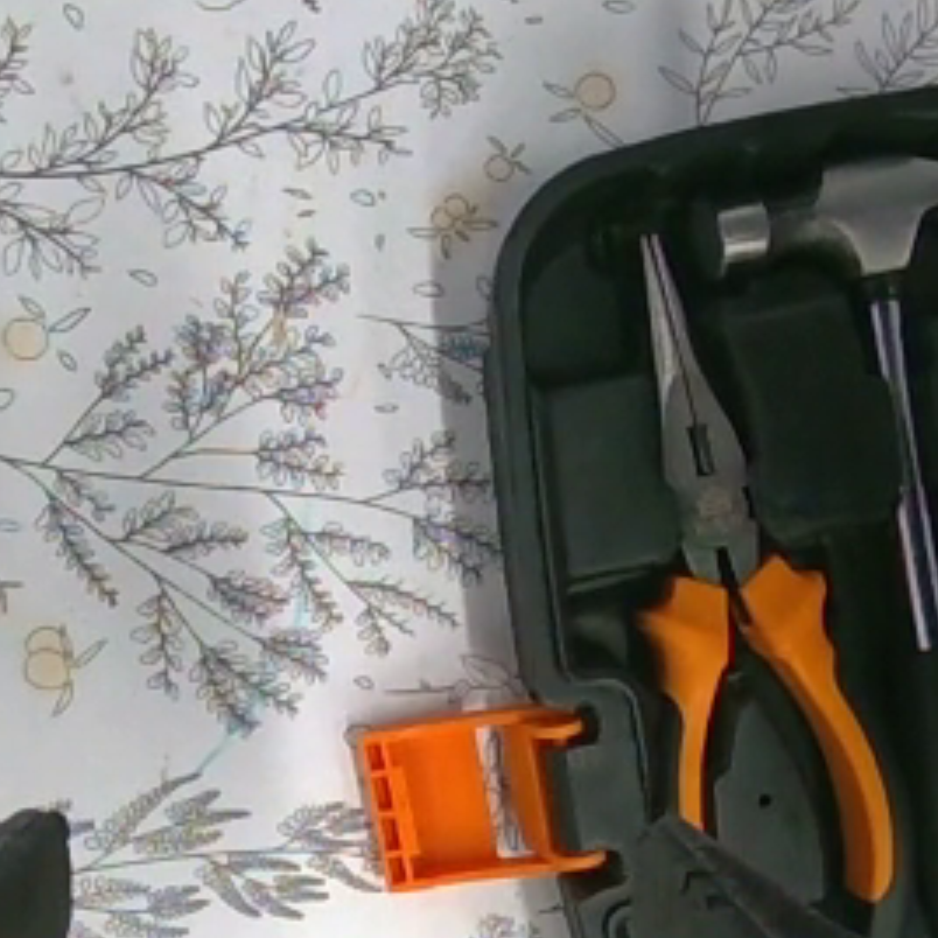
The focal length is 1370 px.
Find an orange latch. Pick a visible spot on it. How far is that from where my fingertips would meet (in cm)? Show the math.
Where the fingertips would meet: pixel (346, 842), depth: about 14.9 cm
Orange latch: pixel (446, 778), depth: about 29.7 cm
Ahead = object depth - fingertip depth = 29.7 - 14.9 = 14.8 cm
Right of the fingertips: about 1.8 cm
Down from the fingertips: about 0.5 cm
Distance = sqrt(ahead^2 + right^2 + down^2) = sqrt(14.8^2 + 1.8^2 + 0.5^2) = 14.9 cm
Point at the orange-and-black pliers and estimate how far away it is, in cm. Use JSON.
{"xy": [733, 600], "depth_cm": 28.9}
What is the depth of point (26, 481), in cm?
28.5
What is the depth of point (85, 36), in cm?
27.8
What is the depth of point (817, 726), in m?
0.29
